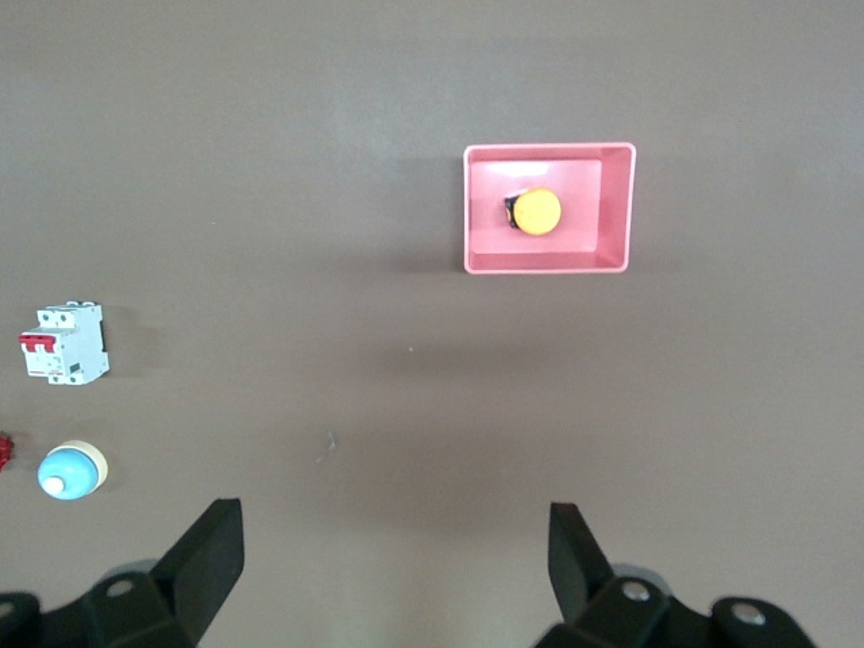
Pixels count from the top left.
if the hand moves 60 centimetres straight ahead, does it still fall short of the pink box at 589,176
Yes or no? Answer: no
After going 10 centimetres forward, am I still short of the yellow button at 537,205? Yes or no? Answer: yes
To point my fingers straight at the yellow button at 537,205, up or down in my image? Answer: up
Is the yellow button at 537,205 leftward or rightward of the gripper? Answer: right
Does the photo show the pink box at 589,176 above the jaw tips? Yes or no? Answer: yes
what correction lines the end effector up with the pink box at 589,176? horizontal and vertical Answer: 16.4 centimetres to the right, 16.5 centimetres up
